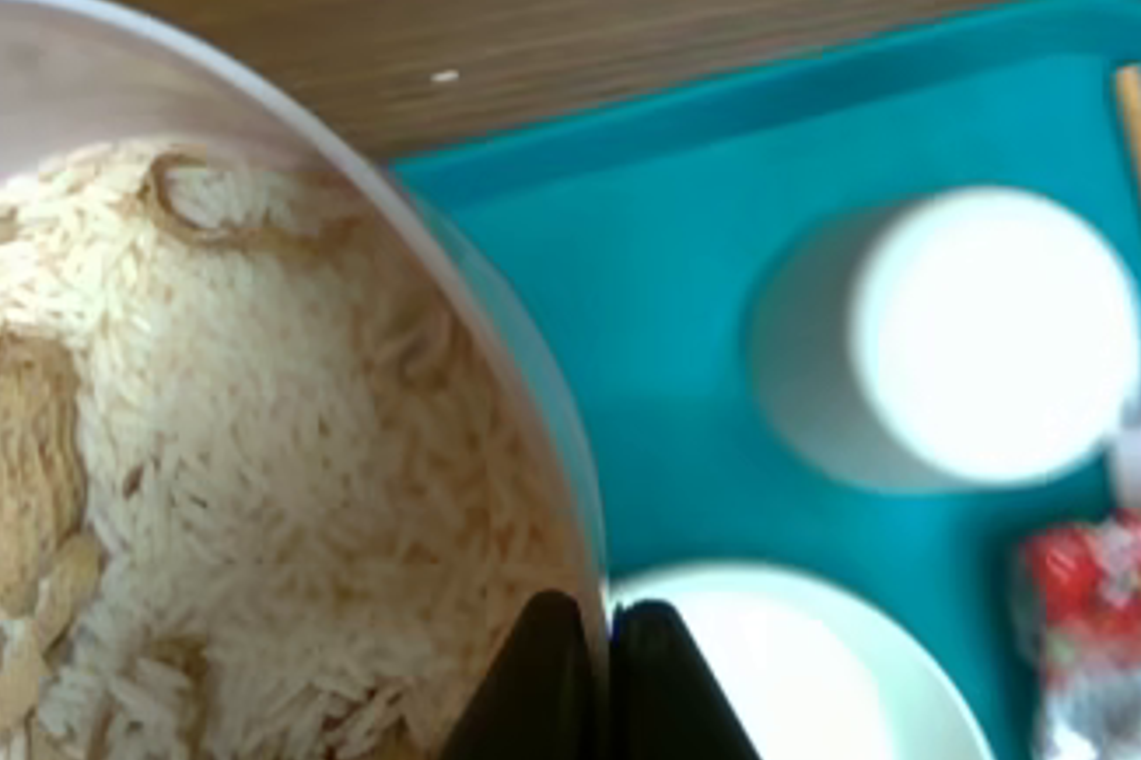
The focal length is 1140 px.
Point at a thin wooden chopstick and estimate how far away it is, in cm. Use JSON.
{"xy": [1132, 85], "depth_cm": 30.3}
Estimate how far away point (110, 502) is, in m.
0.135
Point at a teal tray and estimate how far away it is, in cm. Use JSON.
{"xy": [635, 204], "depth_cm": 30.7}
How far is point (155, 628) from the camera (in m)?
0.134
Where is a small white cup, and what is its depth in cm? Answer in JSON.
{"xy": [943, 334], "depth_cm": 21.5}
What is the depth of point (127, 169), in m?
0.131
